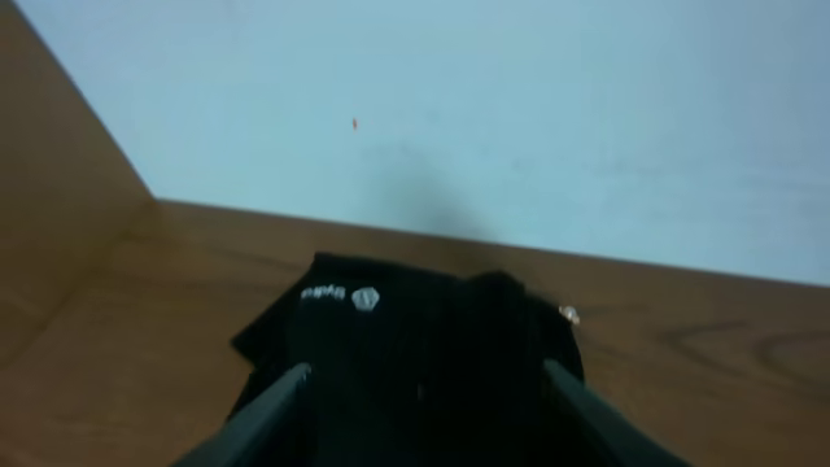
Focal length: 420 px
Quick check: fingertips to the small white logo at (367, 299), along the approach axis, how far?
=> 248 mm.
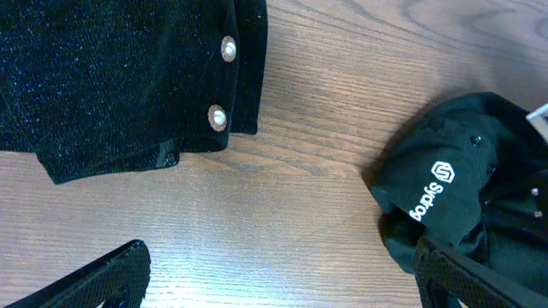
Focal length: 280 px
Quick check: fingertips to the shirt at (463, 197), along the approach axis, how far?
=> 161 mm.
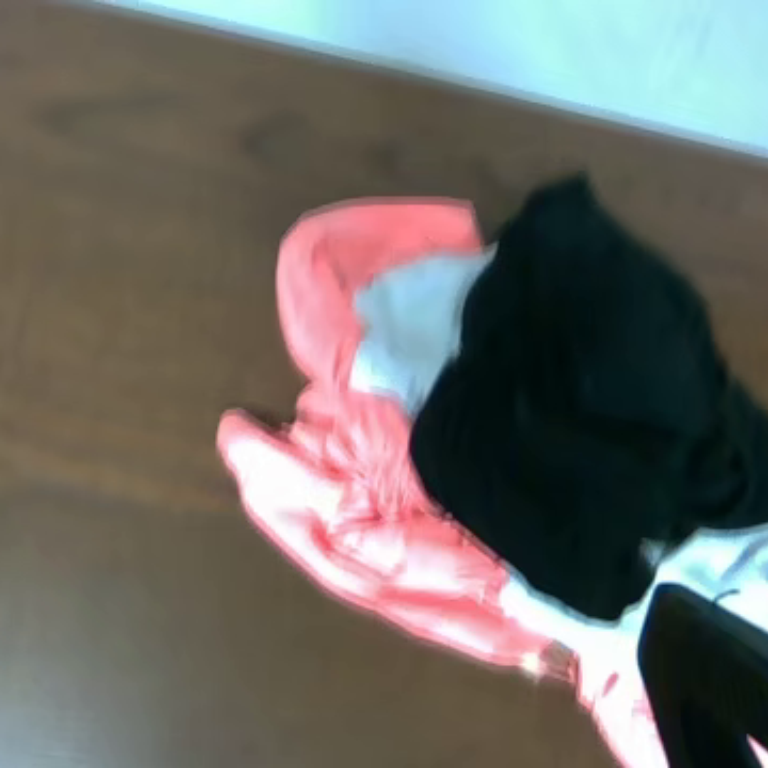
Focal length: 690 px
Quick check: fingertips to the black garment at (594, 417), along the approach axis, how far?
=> 254 mm.
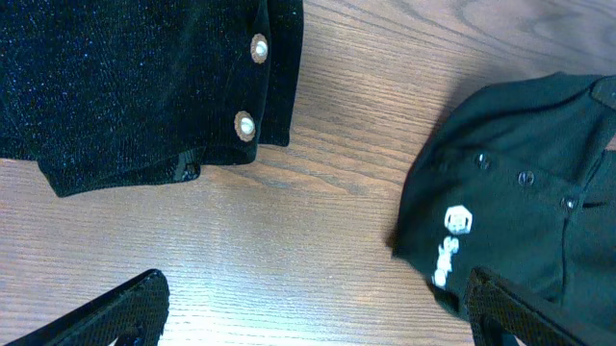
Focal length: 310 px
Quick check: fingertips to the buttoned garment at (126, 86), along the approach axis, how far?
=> 183 mm.
